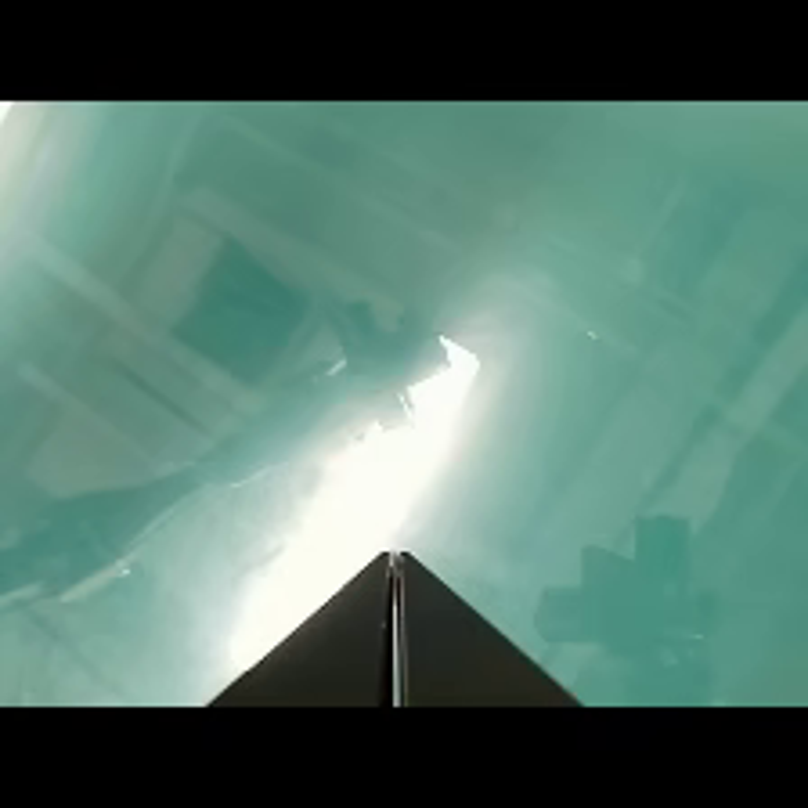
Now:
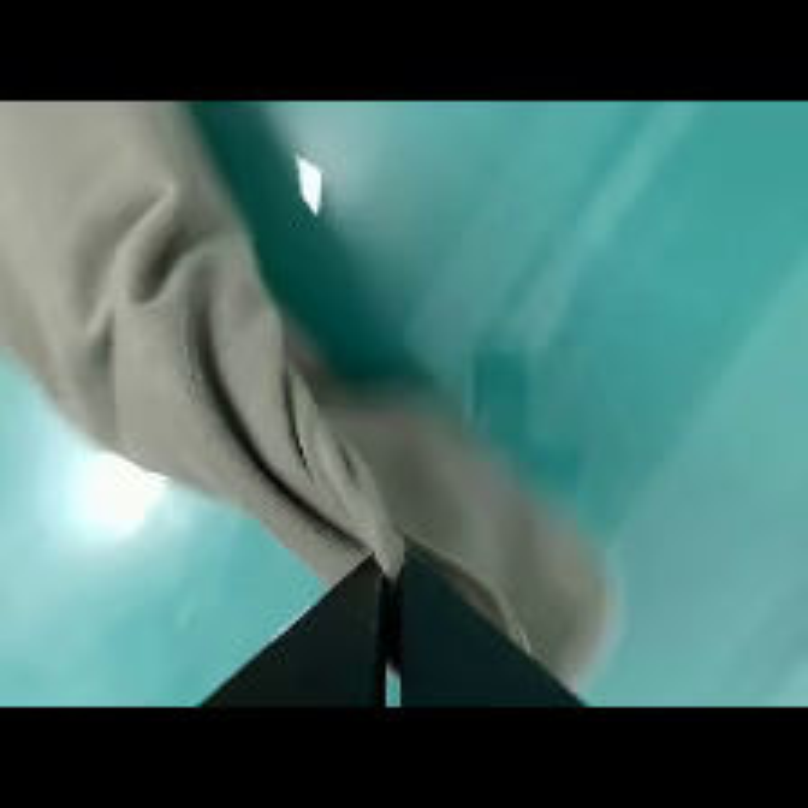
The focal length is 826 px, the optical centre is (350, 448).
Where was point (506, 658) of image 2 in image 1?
on the gripper
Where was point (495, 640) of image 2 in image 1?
on the gripper
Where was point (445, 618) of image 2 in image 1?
on the gripper
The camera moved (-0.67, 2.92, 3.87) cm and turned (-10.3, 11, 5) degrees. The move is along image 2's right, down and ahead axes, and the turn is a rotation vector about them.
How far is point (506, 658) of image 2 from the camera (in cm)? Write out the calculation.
Same point in image 1: it moves with the camera, so can't triangulate
Estimated depth ≈ 11.9 cm
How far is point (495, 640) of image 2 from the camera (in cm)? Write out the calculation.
Same point in image 1: it moves with the camera, so can't triangulate
Estimated depth ≈ 12.5 cm
